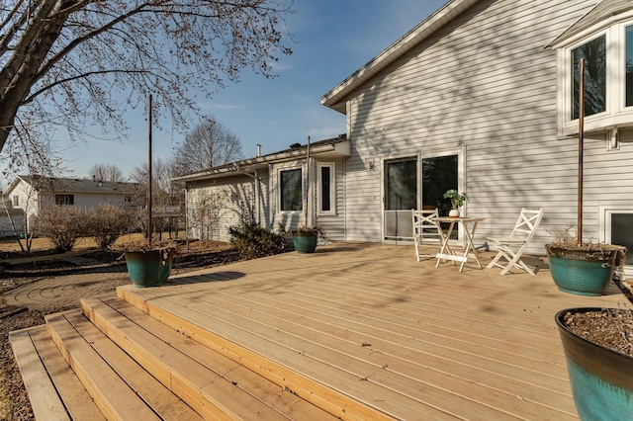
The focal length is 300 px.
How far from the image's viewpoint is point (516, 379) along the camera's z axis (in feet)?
5.22

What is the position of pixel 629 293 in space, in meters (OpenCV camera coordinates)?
(3.53, 0.93, 3.41)

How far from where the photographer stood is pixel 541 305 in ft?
9.02

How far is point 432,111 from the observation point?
6.54 metres

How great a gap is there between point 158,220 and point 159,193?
4.31m

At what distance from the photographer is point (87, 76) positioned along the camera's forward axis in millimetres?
7648

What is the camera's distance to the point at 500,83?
5.69 m

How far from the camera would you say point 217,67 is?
24.1ft

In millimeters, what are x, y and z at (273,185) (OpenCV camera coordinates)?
(-1328, -779, 9336)

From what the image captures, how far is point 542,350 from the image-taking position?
1907 mm

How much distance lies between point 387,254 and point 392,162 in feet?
8.18

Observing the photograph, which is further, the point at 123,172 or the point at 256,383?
the point at 123,172

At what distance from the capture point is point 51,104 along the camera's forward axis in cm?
752

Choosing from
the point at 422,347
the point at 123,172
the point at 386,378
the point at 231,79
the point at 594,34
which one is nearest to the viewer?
the point at 386,378

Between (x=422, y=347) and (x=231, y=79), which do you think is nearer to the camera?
(x=422, y=347)

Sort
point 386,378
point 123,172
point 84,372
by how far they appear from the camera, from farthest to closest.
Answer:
point 123,172, point 84,372, point 386,378

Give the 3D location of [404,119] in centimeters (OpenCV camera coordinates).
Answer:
(202, -211, 696)

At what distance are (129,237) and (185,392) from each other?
49.1ft

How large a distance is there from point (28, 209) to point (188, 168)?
58.6 feet

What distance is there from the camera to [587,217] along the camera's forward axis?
4801 millimetres

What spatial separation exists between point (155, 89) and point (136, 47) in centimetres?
97

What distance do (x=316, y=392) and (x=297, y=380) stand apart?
151mm
